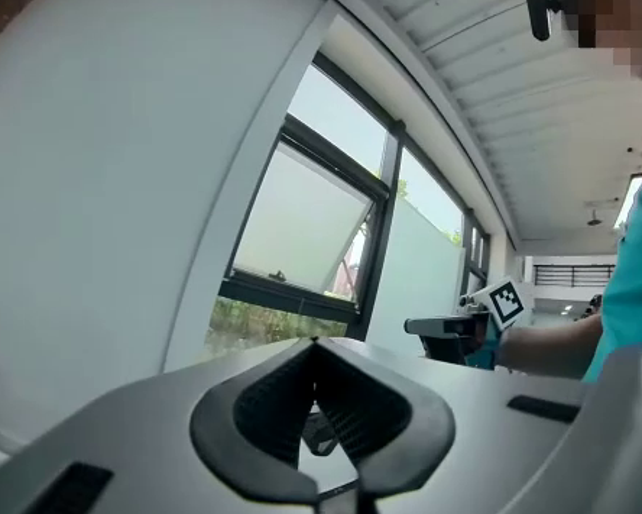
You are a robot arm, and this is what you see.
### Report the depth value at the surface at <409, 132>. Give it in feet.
around 5.4 feet

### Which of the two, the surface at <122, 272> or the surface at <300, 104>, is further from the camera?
the surface at <300, 104>

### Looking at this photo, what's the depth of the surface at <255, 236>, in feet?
around 3.8 feet

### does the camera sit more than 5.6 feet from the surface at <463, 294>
yes

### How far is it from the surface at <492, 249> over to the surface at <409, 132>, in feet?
around 8.4 feet

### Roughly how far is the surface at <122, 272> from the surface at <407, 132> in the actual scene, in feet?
around 6.8 feet

